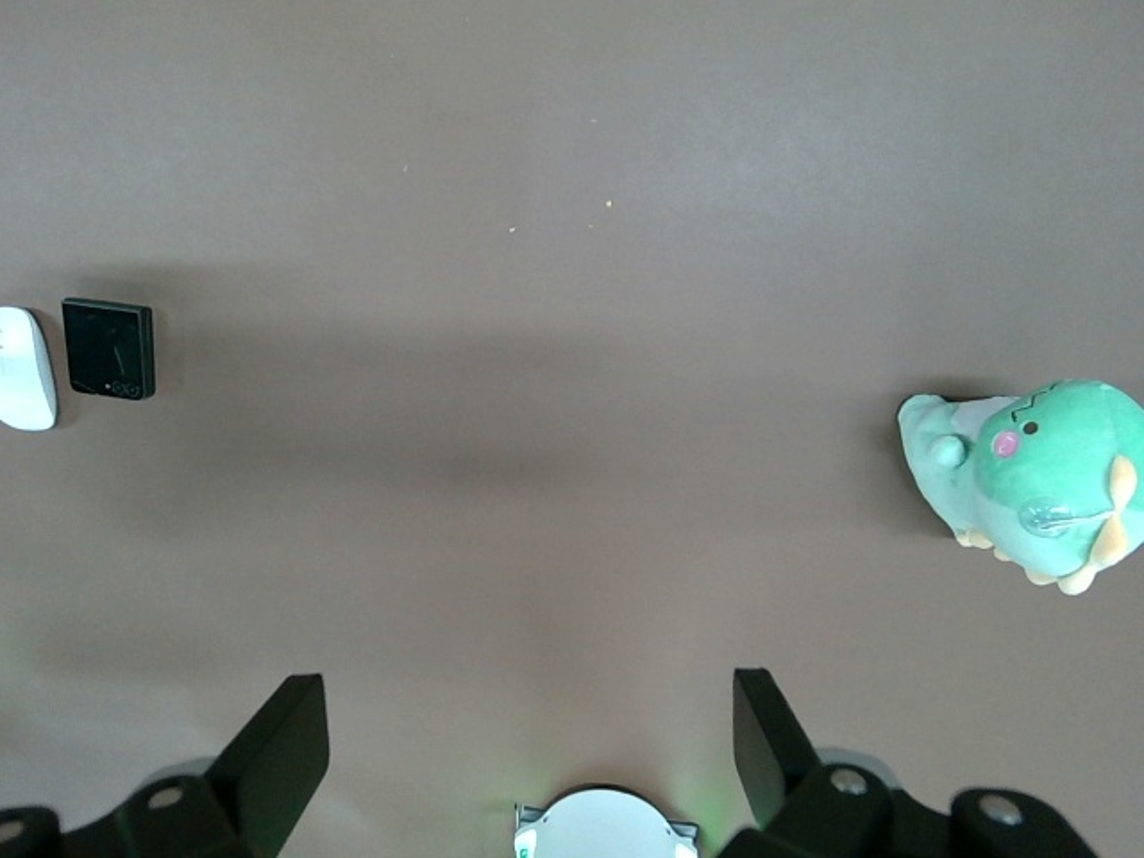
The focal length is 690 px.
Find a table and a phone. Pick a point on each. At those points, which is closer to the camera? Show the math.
Table: pixel (531, 751), depth ≈ 70.6 cm
Phone: pixel (109, 347), depth ≈ 60.0 cm
Comparison: 60.0 < 70.6
Closer to the camera: phone
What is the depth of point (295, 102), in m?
0.551
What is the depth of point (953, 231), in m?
0.533
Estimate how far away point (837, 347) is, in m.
0.566
